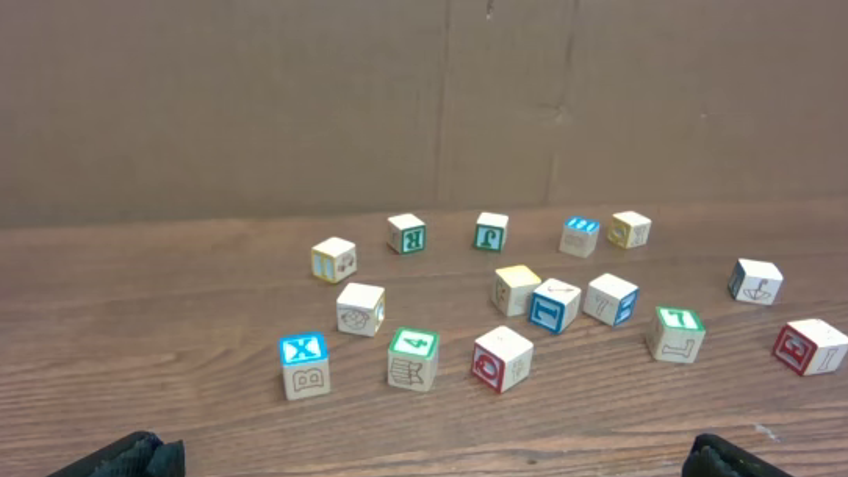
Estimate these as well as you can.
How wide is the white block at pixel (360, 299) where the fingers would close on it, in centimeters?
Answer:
3.7 cm.
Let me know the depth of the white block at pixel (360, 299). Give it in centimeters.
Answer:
40.1 cm.
